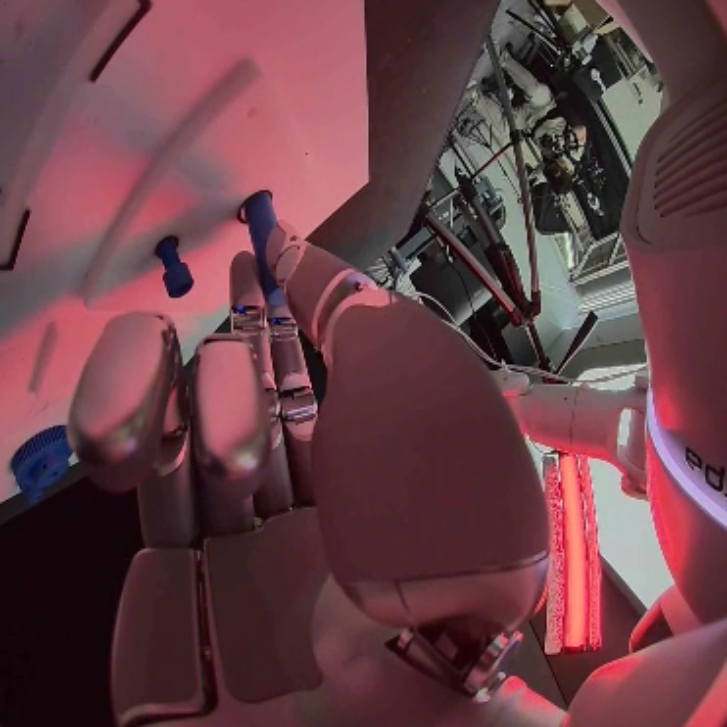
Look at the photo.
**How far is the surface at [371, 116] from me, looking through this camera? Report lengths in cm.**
Approximately 14.2 centimetres.

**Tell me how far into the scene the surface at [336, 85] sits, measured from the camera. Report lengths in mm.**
The surface at [336, 85] sits about 98 millimetres away.

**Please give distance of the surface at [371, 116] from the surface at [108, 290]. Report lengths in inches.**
Somewhere around 6.7 inches.

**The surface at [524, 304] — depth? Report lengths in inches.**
I'd estimate 24.3 inches.

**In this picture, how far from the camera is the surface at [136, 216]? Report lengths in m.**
The camera is 0.068 metres from the surface at [136, 216].

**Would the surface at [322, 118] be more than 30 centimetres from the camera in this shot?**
No.

